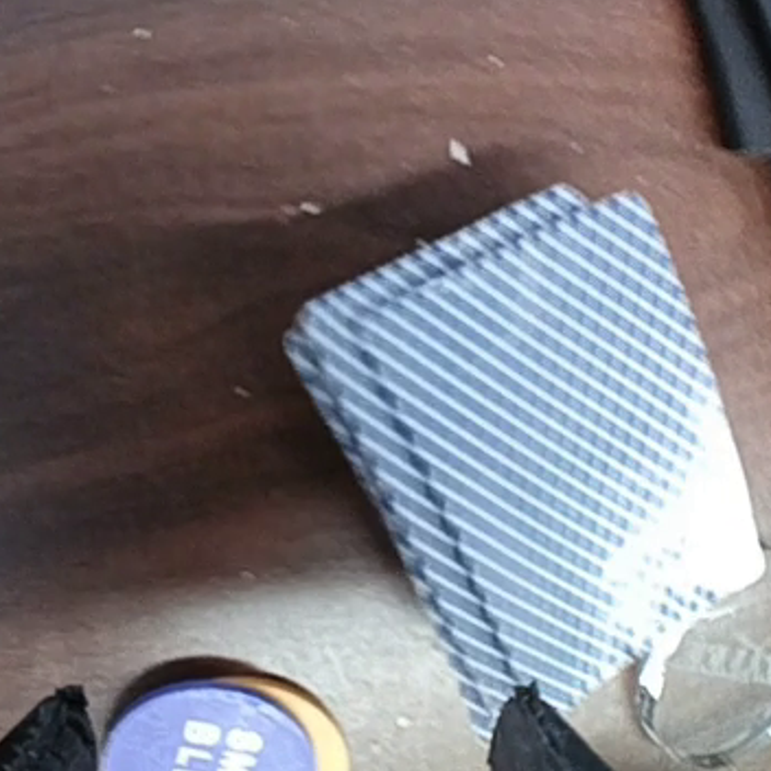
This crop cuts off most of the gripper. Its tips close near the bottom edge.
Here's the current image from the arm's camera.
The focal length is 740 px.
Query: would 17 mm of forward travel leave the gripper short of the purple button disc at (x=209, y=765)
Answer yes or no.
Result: yes
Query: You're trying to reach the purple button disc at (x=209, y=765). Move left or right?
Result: left
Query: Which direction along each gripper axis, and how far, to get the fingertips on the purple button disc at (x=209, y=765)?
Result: left by 18 mm / down by 51 mm / forward by 28 mm
